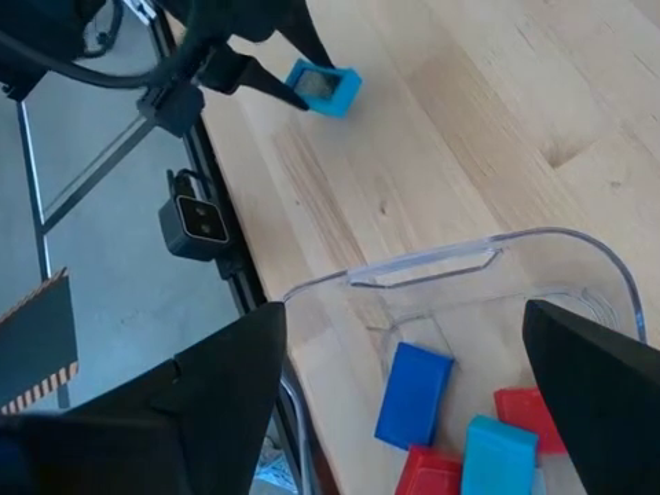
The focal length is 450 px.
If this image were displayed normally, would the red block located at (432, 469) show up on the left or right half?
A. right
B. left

A. right

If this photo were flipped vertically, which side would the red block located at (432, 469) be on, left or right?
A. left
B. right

B. right

